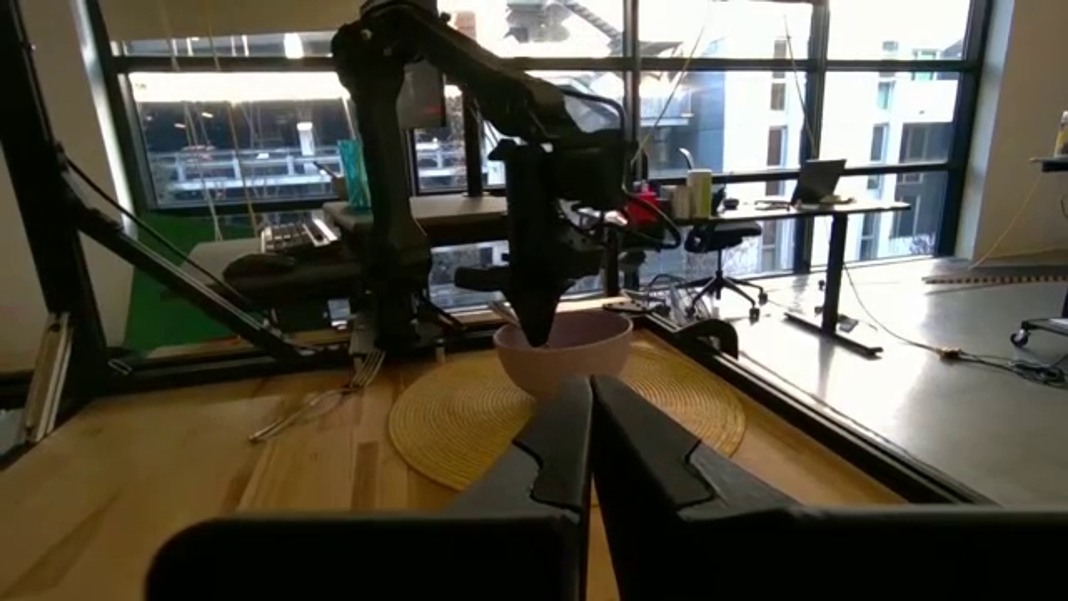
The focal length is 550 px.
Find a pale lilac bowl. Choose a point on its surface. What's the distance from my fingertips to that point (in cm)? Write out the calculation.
Where the fingertips would meet: at (596, 395), depth ≈ 10.9 cm
Pale lilac bowl: at (588, 349), depth ≈ 51.3 cm
Ahead = object depth - fingertip depth = 51.3 - 10.9 = 40.4 cm
Right of the fingertips ≈ 3.1 cm
Down from the fingertips ≈ 2.6 cm
Straight-line distance = sqrt(ahead^2 + right^2 + down^2) = sqrt(40.4^2 + 3.1^2 + 2.6^2) = 40.6 cm
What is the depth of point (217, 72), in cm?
301.7
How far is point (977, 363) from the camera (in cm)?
262.9
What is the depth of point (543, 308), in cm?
57.0
